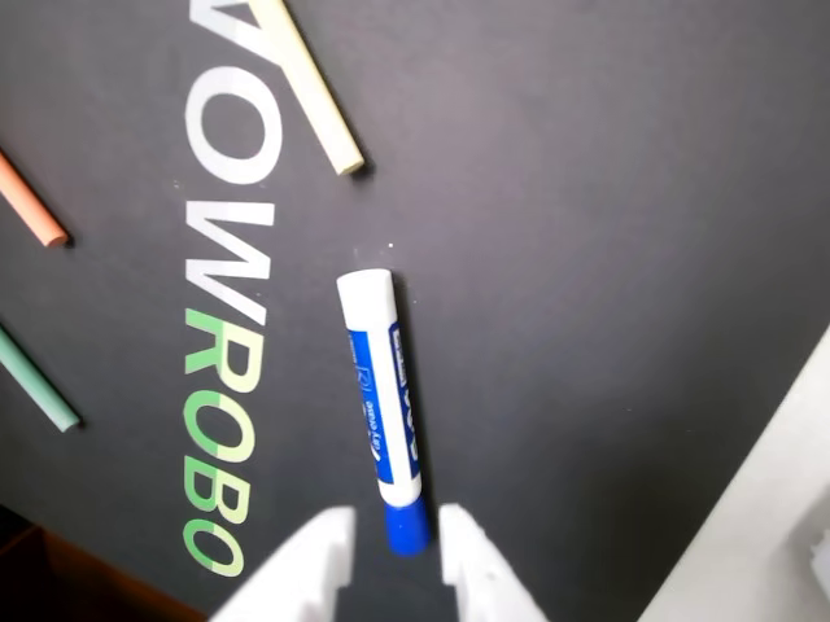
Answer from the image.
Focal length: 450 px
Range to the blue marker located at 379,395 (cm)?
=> 15.7
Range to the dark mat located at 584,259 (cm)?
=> 13.9
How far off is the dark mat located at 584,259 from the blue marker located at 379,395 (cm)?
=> 8.1
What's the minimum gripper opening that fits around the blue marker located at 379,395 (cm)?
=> 1.6
